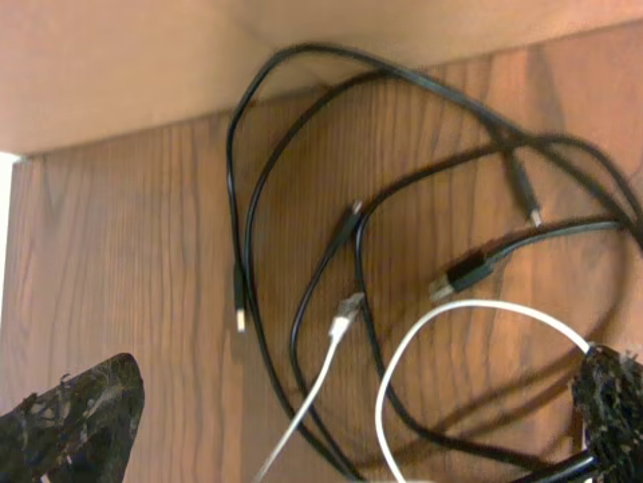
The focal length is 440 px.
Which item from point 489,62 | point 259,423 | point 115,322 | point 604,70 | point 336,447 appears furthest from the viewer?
point 115,322

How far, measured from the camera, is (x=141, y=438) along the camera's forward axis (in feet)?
1.188

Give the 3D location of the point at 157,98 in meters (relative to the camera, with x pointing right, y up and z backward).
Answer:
(-0.119, 0.104, -0.324)

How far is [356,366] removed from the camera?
0.259 m

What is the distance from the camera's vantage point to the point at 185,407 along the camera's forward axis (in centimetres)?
33.7

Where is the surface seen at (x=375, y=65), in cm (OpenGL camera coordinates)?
(3.2, 10.4, -25.3)

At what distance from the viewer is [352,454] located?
25.4cm

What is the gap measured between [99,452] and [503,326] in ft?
0.613

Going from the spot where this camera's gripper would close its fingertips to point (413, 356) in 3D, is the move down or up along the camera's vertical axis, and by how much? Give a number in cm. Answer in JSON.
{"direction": "down", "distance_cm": 2.9}

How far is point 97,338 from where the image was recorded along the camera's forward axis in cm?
41.0

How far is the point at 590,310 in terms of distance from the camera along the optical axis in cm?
19.3

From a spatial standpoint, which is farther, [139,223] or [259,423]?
[139,223]

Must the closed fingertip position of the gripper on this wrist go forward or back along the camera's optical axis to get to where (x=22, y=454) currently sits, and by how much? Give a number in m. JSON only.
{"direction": "back", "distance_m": 0.030}

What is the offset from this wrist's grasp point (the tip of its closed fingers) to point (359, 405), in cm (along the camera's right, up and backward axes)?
(1.7, -6.2, -16.1)

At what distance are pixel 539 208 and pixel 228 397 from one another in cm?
24.0

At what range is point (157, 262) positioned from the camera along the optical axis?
0.373m

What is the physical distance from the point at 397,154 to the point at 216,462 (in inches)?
9.74

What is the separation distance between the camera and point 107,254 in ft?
1.360

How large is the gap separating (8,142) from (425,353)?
1.499 feet

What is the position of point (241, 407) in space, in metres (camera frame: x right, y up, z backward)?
(-0.055, -0.115, -0.306)

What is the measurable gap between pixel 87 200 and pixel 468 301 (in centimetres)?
38.3

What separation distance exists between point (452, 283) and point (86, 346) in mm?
353

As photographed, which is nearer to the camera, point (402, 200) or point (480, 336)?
point (480, 336)

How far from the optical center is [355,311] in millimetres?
261

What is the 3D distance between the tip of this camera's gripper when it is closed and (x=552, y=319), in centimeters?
14.9

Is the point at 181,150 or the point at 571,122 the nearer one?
the point at 571,122

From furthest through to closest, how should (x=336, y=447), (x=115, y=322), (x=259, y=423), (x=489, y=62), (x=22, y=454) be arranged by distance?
(x=115, y=322) > (x=259, y=423) > (x=336, y=447) > (x=489, y=62) > (x=22, y=454)
